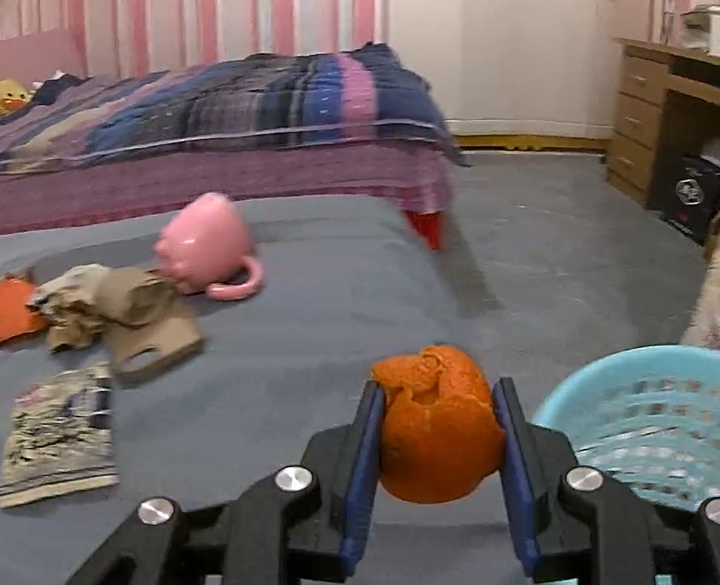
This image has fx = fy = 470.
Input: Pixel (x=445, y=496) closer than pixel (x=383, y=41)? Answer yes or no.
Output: Yes.
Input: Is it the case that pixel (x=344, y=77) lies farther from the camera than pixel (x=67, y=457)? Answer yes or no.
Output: Yes.
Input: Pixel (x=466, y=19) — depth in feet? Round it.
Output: 7
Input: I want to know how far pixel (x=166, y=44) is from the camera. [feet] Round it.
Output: 9
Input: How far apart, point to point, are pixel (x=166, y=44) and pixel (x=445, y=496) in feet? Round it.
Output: 11
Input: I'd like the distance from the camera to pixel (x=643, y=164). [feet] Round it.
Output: 6
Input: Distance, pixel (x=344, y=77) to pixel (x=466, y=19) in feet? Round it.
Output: 4
